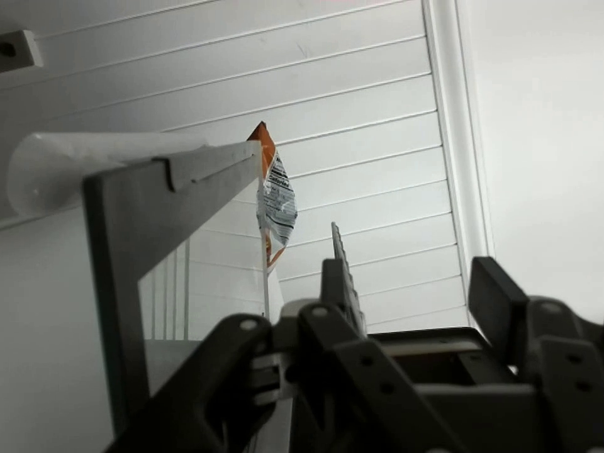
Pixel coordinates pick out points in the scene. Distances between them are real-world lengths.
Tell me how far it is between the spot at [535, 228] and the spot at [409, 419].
118.0 cm
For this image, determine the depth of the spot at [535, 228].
111.5 cm
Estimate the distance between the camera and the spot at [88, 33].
101.0 cm
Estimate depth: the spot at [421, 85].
104.2 cm
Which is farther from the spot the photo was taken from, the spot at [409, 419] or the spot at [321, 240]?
the spot at [321, 240]
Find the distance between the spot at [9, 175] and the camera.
13.0 cm
